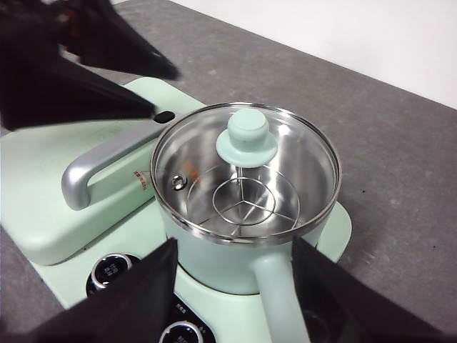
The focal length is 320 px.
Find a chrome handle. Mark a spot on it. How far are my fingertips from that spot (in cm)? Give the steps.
Where the fingertips would meet: pixel (236, 247), depth ~ 12.3 cm
Chrome handle: pixel (107, 151), depth ~ 29.6 cm
Forward = object depth - fingertip depth = 29.6 - 12.3 = 17.3 cm
Right of the fingertips ~ -11.7 cm
Down from the fingertips ~ -4.7 cm
Straight-line distance = sqrt(forward**2 + right**2 + down**2) = sqrt(17.3**2 + (-11.7)**2 + (-4.7)**2) = 21.4 cm
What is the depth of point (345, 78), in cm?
64.9
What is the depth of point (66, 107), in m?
0.179
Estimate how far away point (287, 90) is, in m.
0.617
